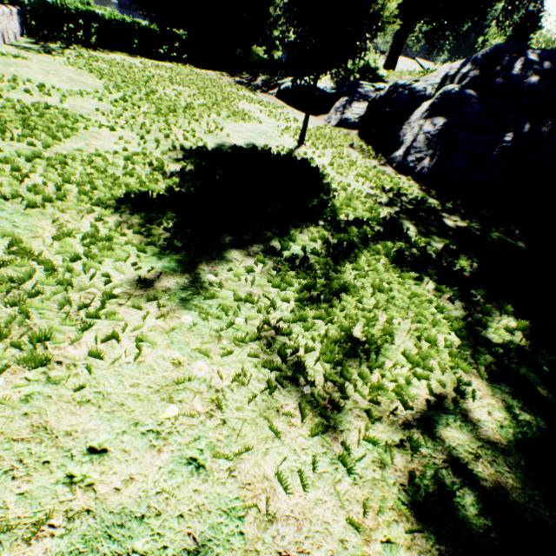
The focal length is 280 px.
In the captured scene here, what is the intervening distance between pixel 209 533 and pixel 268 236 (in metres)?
2.55

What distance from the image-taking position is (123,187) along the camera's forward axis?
3381 mm

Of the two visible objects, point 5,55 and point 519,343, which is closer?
point 519,343

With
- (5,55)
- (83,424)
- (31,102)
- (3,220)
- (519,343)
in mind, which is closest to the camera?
(83,424)

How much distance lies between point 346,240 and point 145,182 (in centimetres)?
261

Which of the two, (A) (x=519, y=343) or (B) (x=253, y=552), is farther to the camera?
(A) (x=519, y=343)

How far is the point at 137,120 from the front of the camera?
550cm

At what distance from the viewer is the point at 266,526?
4.06ft

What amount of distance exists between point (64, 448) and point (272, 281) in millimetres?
1699

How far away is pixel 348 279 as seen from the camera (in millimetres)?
2787

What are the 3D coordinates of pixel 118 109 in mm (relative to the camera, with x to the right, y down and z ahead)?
(-3468, -3675, 6047)

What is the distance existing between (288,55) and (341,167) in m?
52.2

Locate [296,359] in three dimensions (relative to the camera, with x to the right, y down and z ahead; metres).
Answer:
(0.13, 0.58, 1.98)

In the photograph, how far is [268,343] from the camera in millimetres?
1972

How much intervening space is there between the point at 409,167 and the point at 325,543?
7075 mm

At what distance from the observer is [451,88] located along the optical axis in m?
6.52

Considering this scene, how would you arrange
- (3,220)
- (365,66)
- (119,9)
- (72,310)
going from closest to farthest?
(72,310) → (3,220) → (365,66) → (119,9)

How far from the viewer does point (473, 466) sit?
5.41ft

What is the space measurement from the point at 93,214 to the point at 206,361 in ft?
6.60

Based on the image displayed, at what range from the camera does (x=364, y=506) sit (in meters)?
1.37

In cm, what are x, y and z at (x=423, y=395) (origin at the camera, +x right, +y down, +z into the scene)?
(102, 83, 196)

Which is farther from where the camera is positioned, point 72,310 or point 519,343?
point 519,343

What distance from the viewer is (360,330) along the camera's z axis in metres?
2.33
